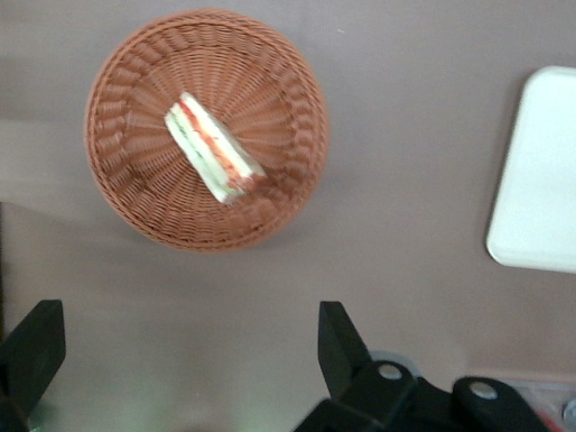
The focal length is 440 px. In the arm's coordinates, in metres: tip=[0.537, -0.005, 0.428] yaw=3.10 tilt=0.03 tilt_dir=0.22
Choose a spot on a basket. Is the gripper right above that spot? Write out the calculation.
Basket: at (129, 174)
Going straight down, the gripper lands at: (223, 166)
Offset right in the image ≈ -0.127 m
Offset up in the image ≈ -0.026 m
Image right, in the arm's axes = (cos(yaw), sin(yaw)) = (cos(3.10), sin(3.10)) = (-0.999, 0.042)
Image up, in the arm's axes = (-sin(yaw), cos(yaw)) = (-0.042, -0.999)
Move = offset right × image right + offset up × image up = -0.127 × (-0.999, 0.042) + (-0.026) × (-0.042, -0.999) = (0.128, 0.021) m
Target = tip + move = (0.537, -0.005) + (0.128, 0.021) = (0.665, 0.016) m
Length of the move = √(0.128² + 0.021²) = 0.130 m
Lined up (within 0.02 m)? 0.130 ≥ 0.02, so no
